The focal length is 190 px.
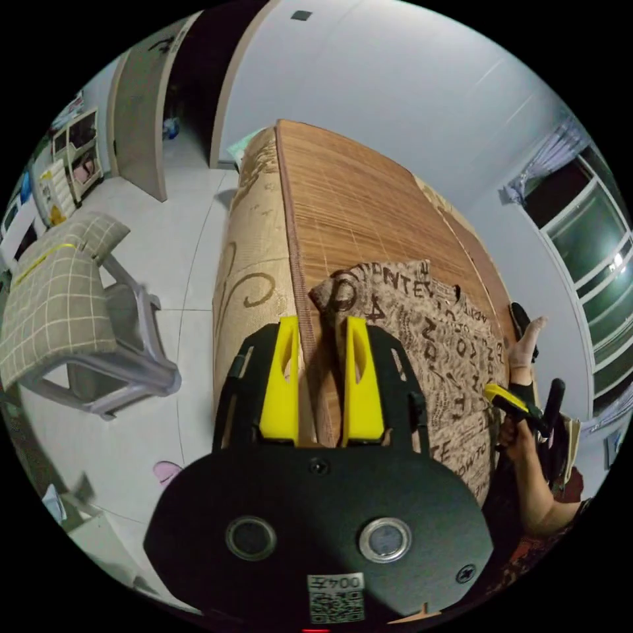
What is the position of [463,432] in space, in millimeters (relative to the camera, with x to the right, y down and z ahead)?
(286, 217, 257)

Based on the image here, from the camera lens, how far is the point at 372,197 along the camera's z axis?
45.8cm

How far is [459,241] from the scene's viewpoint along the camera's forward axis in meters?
0.714

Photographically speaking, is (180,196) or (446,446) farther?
(180,196)

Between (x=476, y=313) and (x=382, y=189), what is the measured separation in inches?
20.36

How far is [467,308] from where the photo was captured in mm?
419

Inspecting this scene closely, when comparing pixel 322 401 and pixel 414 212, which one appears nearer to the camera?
pixel 322 401

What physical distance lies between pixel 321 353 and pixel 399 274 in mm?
217

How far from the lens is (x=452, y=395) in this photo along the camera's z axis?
253 millimetres

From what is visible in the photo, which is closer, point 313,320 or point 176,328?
point 313,320

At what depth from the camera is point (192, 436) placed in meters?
0.520

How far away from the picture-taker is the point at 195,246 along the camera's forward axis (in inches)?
32.12

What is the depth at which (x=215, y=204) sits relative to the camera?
3.155ft

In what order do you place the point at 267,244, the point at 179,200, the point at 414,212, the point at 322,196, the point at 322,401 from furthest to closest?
the point at 179,200, the point at 414,212, the point at 322,196, the point at 267,244, the point at 322,401

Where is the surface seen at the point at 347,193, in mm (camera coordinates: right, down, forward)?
(76, -323, 402)

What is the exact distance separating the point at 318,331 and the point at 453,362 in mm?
271

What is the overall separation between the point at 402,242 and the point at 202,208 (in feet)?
3.906

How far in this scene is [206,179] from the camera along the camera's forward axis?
1.026 metres

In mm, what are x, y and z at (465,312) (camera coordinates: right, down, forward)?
(405, -26, 411)

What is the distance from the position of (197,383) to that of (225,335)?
556mm

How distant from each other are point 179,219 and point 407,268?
48.60 inches

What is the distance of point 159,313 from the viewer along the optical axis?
0.637 m

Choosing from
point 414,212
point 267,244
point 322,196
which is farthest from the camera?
point 414,212
